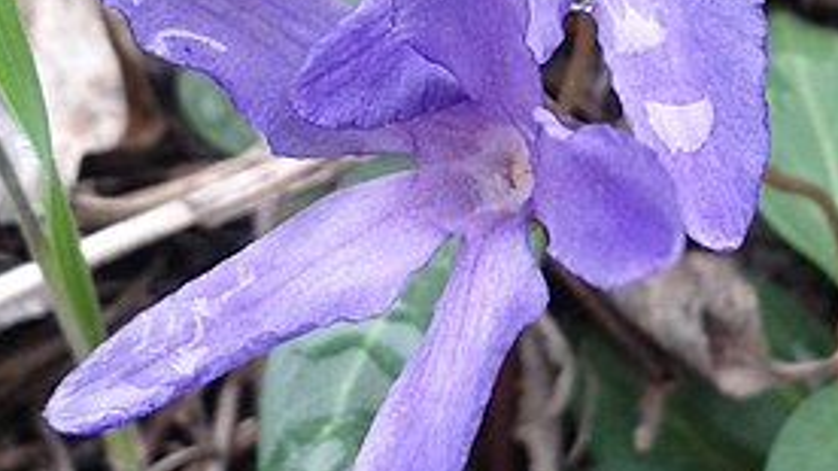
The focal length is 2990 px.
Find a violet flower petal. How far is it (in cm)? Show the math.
Pixel: (256, 302)
Edges: (47, 420), (423, 208)
Span in pixels = sqrt((423 - 47)^2 + (420 - 208)^2) = 432 px
Physical span ≈ 2.1 cm
Distance from the camera = focal length * physical span / span in pixels = 2990 * 2.1 / 432 = 14.5 cm
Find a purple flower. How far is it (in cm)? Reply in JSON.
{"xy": [374, 229], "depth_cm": 15.2}
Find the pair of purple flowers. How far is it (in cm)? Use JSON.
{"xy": [511, 22], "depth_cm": 14.2}
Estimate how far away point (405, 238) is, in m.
0.15
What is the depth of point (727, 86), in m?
0.15
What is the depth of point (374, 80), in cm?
14.7
